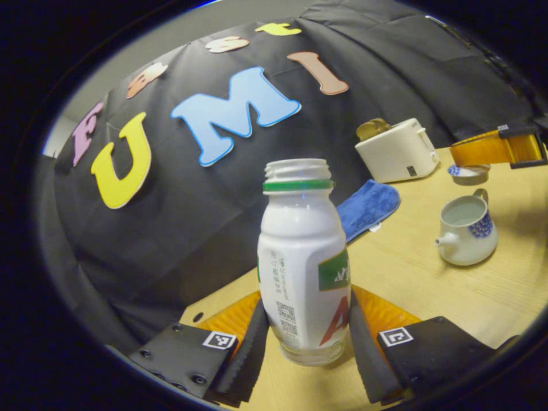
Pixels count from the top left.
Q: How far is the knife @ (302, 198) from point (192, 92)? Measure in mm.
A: No knife in view.
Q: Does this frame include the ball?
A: Nope.
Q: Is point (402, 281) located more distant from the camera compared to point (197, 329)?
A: Yep.
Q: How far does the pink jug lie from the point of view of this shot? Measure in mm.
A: Not found.
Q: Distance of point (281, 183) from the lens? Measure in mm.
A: 87 millimetres.
